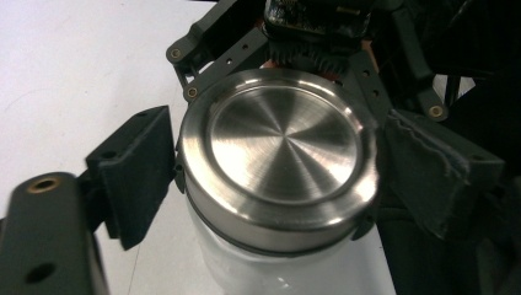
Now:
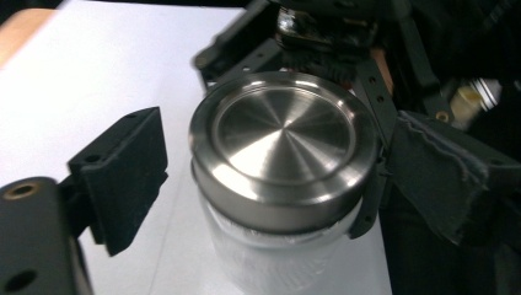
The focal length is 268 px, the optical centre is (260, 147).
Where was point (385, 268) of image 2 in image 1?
[386, 269]
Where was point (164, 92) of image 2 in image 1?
[127, 88]
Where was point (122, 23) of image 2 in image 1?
[76, 13]
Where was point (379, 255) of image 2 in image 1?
[378, 255]
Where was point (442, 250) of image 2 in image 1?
[441, 244]
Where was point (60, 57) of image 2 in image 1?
out of view
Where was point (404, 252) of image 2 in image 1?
[404, 250]
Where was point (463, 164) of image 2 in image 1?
on the gripper
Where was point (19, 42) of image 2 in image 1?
out of view
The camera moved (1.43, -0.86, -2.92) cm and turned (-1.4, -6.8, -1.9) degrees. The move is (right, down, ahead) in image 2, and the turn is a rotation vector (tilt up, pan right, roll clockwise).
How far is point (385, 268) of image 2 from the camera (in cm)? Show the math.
Match in image 1: (386, 269)
Lens distortion: small
Without the rotation = (386, 269) rotated by (1.4, 6.8, 1.9) degrees = (421, 274)
Parallax in x = 421 − 385 = 36 px
Pixels from centre = 421 − 260 = 161 px
Depth = (focal length × move right − pixels from centre × move ahead) / parallax = (268 × 1.43 − 161 × (-2.92)) / 36 = (383.24 − (-470.12)) / 36 = 853.36 / 36 = 23.7 cm
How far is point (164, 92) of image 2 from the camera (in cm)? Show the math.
Match in image 1: (127, 88)
Lens distortion: small
Without the rotation = (127, 88) rotated by (1.4, 6.8, 1.9) degrees = (166, 80)
Parallax in y = 80 − 92 = -12 px
Pixels from centre = 80 − 147 = -67 px
Depth = (focal length × move down − pixels from centre × move ahead) / parallax = (268 × (-0.86) − (-67) × (-2.92)) / (-12) = (-230.48 − 195.64) / (-12) = -426.12 / (-12) = 35.5 cm
